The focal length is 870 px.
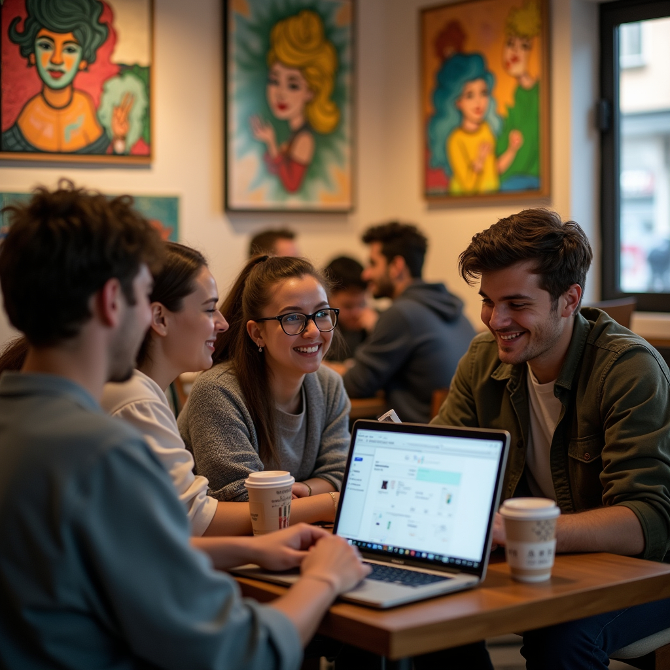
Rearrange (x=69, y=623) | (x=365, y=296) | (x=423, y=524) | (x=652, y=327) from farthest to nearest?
(x=365, y=296) → (x=652, y=327) → (x=423, y=524) → (x=69, y=623)

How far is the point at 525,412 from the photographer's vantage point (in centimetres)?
208

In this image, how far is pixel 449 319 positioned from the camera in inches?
152

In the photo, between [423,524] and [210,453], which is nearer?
[423,524]

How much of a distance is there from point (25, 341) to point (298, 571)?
30.2 inches

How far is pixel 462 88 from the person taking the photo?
15.0ft

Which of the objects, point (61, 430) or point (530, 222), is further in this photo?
point (530, 222)

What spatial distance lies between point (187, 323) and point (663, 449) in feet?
3.39

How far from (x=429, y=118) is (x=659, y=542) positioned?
3.46 metres

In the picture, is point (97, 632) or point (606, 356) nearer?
point (97, 632)

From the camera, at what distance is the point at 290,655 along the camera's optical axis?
1161mm

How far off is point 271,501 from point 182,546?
2.01 feet

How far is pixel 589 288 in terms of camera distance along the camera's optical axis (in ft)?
14.0

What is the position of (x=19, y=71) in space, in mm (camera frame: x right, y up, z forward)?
(-1443, 1204, 3971)

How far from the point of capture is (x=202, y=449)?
1995 millimetres

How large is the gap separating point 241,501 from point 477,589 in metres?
0.68

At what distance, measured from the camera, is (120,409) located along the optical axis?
5.39 ft

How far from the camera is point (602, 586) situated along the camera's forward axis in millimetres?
1430

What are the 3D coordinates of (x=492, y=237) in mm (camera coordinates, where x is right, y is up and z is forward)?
(360, 222, 1984)

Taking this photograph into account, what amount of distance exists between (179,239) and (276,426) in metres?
2.43

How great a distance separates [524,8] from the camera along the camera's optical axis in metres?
4.25

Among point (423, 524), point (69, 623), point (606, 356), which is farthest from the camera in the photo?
point (606, 356)

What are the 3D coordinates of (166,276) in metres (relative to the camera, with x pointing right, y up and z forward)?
(-0.37, 0.13, 1.88)
